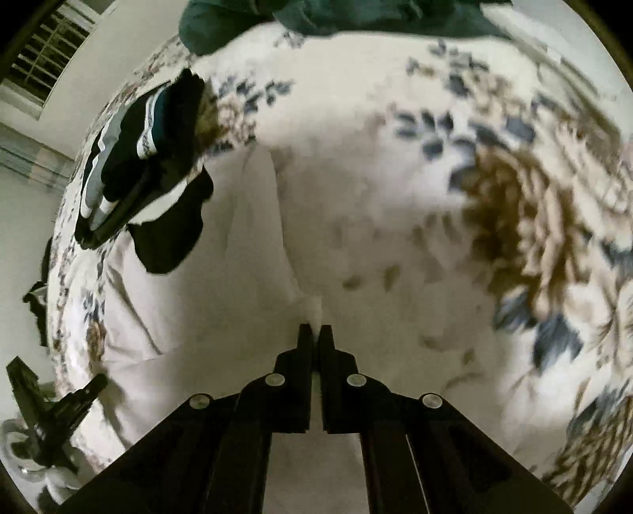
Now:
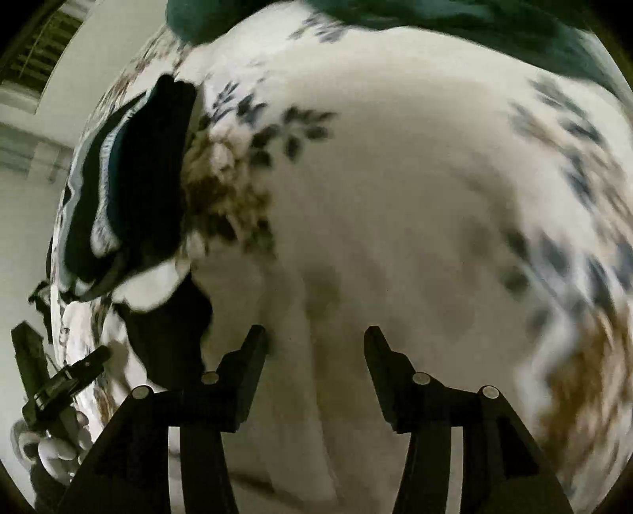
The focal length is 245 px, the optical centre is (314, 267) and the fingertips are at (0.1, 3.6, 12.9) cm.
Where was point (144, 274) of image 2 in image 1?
[158, 199]
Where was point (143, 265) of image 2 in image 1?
[160, 188]
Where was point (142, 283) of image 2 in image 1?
[156, 204]
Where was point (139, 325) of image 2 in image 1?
[146, 231]
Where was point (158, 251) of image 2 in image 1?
[176, 164]
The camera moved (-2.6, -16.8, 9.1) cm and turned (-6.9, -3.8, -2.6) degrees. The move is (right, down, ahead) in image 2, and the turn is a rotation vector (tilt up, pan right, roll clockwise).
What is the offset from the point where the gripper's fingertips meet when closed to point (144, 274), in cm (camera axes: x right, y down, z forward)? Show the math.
Same point in image 1: (158, 199)
Lens distortion: too large to triangulate
Depth ~ 20.2 cm
Right of the camera ~ -17.2 cm
Down from the camera ~ 0.8 cm
Offset = (right, down, depth) - fingertips = (-17.2, 0.8, 20.2) - (0.1, 3.6, 12.9) = (-17.3, -2.8, 7.3) cm
Between the fingers? no
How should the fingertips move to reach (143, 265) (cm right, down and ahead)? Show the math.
Same point in image 1: (160, 188)
Lens distortion: too large to triangulate
Depth ~ 18.6 cm
Right of the camera ~ -15.8 cm
Down from the camera ~ -0.1 cm
Offset = (right, down, depth) - fingertips = (-15.8, -0.1, 18.6) - (0.1, 3.6, 12.9) = (-15.9, -3.7, 5.7) cm
Between the fingers? no
